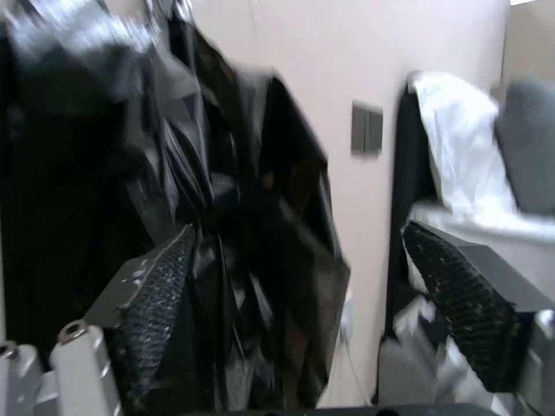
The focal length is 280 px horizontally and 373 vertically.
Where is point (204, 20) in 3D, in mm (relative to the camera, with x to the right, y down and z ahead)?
(-101, -197, 387)

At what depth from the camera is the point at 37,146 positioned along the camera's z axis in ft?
0.785

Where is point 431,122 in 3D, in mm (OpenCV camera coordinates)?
(472, -206, 870)

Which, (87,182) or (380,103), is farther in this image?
(380,103)

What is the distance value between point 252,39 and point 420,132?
633mm

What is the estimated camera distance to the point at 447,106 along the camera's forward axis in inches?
35.34

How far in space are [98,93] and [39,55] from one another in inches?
1.79

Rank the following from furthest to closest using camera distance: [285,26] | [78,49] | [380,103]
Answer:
[380,103]
[285,26]
[78,49]

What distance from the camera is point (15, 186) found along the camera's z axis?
239 mm

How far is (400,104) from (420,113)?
0.206ft

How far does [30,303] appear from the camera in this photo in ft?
0.820

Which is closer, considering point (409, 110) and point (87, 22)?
point (87, 22)

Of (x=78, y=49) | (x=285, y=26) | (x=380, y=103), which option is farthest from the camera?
(x=380, y=103)

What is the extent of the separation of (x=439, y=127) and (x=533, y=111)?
296 millimetres

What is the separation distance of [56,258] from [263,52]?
0.361 m

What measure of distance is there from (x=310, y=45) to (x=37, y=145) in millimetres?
460

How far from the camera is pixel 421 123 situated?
868 millimetres

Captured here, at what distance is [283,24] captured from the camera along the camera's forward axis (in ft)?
1.612

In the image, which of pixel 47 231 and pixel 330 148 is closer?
pixel 47 231

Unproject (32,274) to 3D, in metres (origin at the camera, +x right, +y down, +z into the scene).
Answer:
(-0.218, 0.042, 0.249)

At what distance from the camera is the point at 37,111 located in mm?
235

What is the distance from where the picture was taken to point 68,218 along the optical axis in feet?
0.835

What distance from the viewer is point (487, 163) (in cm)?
93.0
